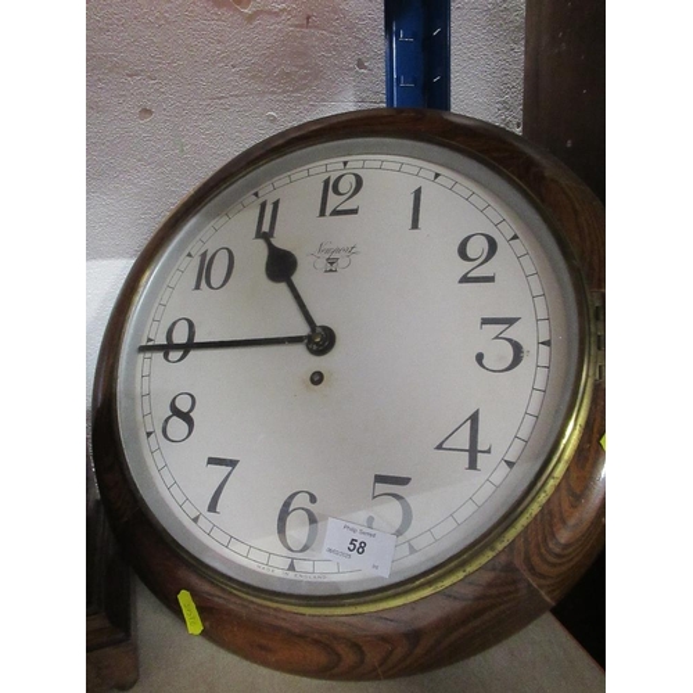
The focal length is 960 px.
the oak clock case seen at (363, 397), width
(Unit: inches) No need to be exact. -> About 14 inches across.
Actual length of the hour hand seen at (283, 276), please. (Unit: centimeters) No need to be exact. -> I'd say 9 centimeters.
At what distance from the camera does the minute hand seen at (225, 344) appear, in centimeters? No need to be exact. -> Estimated at 66 centimeters.
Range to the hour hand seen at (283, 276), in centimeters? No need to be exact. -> Depth: 66 centimeters.
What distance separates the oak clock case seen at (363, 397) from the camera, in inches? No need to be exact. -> It's roughly 24 inches from the lens.
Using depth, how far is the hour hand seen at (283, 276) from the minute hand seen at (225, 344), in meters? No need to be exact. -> ~0.06 meters
